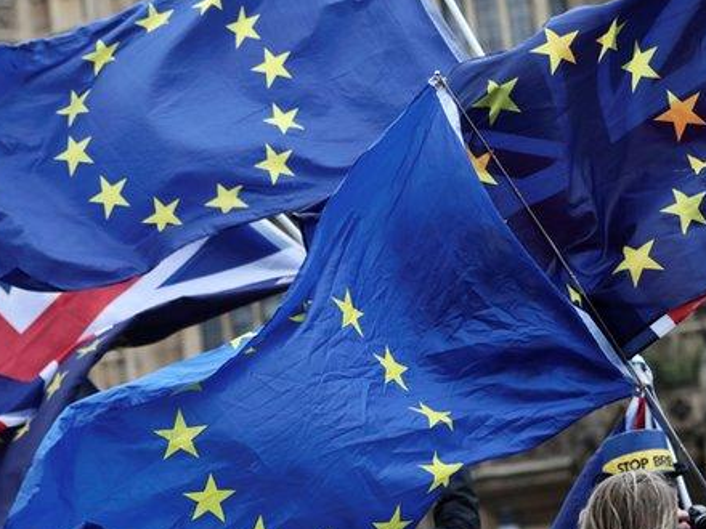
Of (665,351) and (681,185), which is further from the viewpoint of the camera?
(665,351)

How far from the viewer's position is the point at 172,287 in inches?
454

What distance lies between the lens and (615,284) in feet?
29.1

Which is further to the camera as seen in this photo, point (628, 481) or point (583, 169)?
point (583, 169)

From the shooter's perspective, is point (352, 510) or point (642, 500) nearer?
point (642, 500)

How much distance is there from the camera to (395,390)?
8.28 meters

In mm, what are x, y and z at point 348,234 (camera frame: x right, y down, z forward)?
(-14, -104, 8653)

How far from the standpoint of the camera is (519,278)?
27.5 ft

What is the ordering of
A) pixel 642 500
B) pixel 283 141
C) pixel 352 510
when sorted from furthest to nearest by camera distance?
pixel 283 141 → pixel 352 510 → pixel 642 500

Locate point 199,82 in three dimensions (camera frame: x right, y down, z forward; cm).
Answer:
(-66, -79, 1069)

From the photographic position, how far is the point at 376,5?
35.0 feet

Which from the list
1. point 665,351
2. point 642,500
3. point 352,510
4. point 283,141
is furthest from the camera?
point 665,351

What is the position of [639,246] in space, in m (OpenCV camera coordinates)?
(1.03, -0.07, 8.85)

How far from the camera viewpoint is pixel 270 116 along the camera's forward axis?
34.5ft

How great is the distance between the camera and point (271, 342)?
8379 millimetres

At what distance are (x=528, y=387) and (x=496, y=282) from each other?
37 cm

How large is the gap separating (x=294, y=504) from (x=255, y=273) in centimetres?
360

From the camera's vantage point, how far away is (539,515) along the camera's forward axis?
1194 inches

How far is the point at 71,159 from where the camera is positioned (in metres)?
10.8

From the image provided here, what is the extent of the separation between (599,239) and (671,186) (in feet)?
1.06

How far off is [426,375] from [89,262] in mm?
2533

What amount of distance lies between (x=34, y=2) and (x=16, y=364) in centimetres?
2043

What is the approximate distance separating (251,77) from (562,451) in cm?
1955
